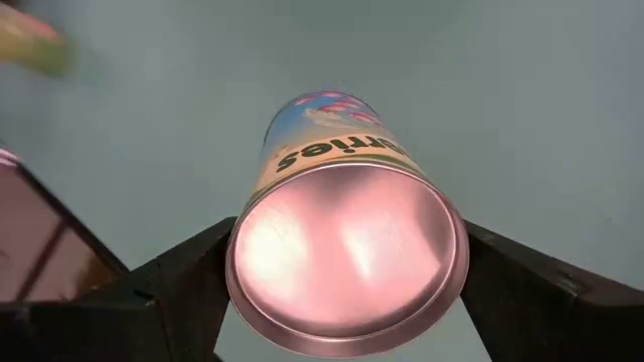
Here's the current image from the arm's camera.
The estimated depth of pixel (134, 265) from the camera is 16.3 inches.
The distance from the camera to pixel (144, 113) is 16.7 inches.
Pixel (533, 51) is at a depth of 11.5 inches.
Along the optical axis, pixel (259, 101) is offset behind pixel (585, 137) by 3.8 inches.
